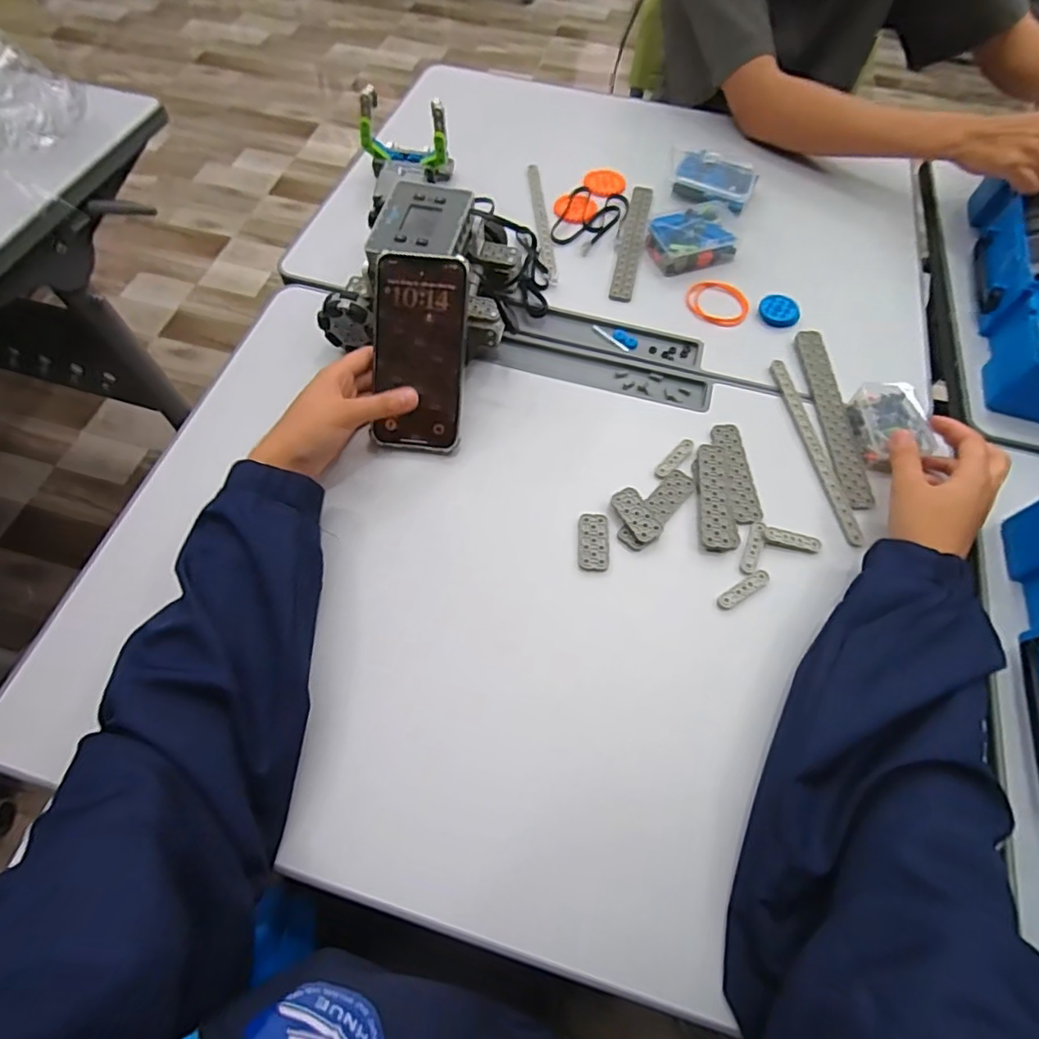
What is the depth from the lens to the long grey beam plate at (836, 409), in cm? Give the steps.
Opposite edges: (802, 332), (865, 510)
Actual size across the view ≈ 17.9 cm
Apparent size = √((865 − 802)² + (510 − 332)²) = 189 px
Focal length ≈ 550 px
Distance = focal length × actual size ÷ apparent size = 550 × 17.9 ÷ 189 = 52.1 cm
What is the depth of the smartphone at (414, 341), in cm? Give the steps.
Opposite edges: (423, 254), (415, 450)
Actual size across the view ≈ 17.0 cm
Apparent size = √((423 − 415)² + (450 − 254)²) = 196 px
Distance = focal length × actual size ÷ apparent size = 550 × 17.0 ÷ 196 = 47.7 cm
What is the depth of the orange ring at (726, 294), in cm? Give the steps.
Opposite edges: (685, 304), (749, 304)
Actual size across the view ≈ 6.9 cm
Apparent size = 749 − 685 = 64 px
Distance = focal length × actual size ÷ apparent size = 550 × 6.9 ÷ 64 = 59.3 cm
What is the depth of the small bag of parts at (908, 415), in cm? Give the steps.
Opposite edges: (861, 449), (951, 449)
Actual size across the view ≈ 8.1 cm
Apparent size = 951 − 861 = 90 px
Distance = focal length × actual size ÷ apparent size = 550 × 8.1 ÷ 90 = 49.5 cm
